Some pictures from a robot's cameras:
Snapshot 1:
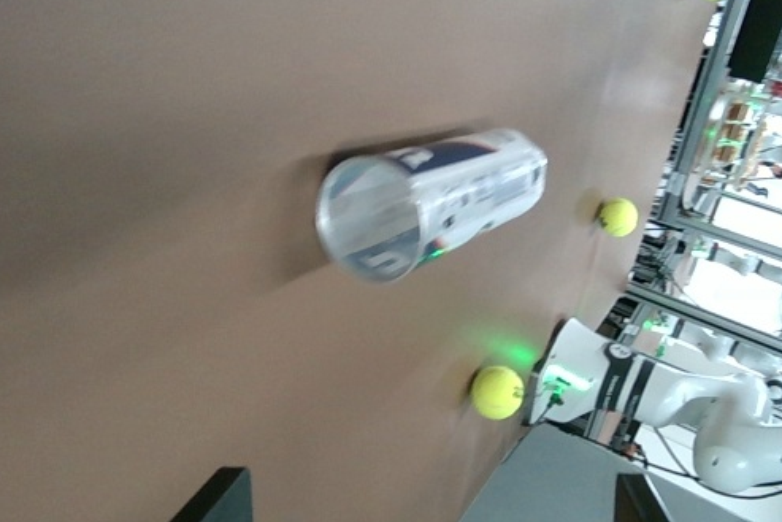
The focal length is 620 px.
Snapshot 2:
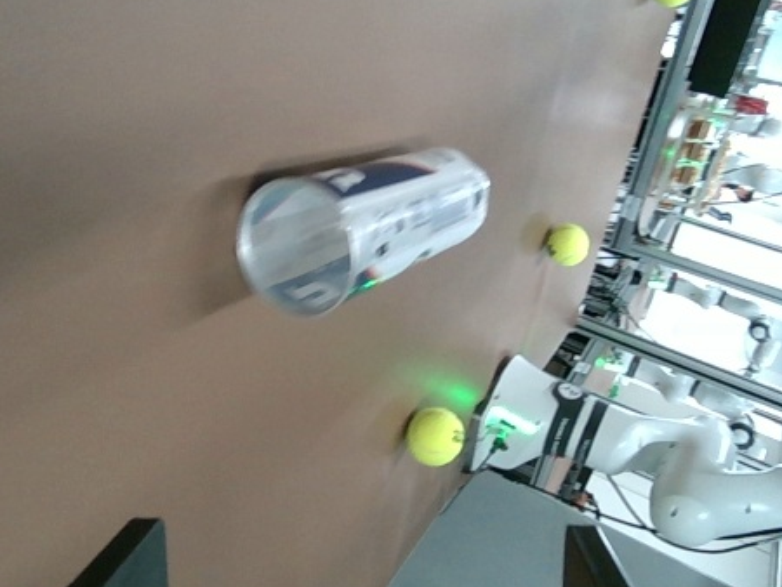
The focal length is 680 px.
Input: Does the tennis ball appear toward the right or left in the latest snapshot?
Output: right
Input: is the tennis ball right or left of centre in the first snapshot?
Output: right
